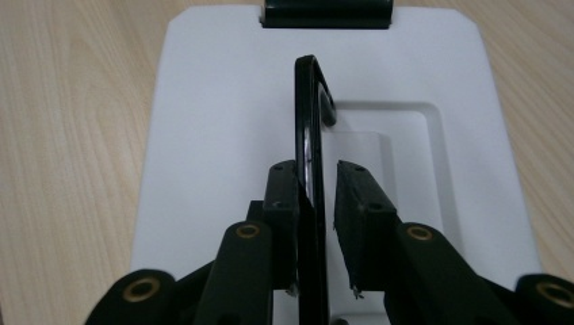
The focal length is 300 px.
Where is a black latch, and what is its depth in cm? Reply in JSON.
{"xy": [287, 14], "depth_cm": 15.1}
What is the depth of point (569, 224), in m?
0.159
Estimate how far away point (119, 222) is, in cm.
15.2
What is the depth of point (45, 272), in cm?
14.4
